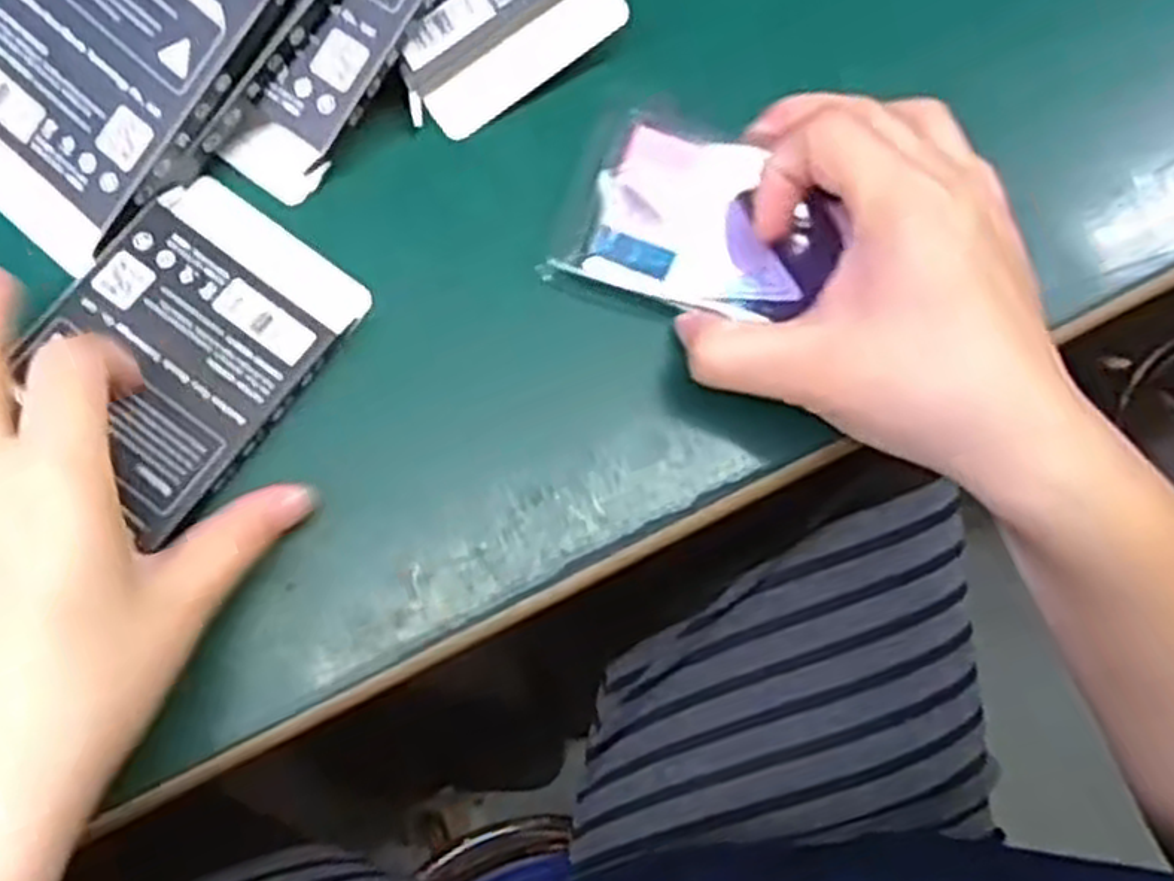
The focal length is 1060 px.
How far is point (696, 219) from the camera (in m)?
0.346
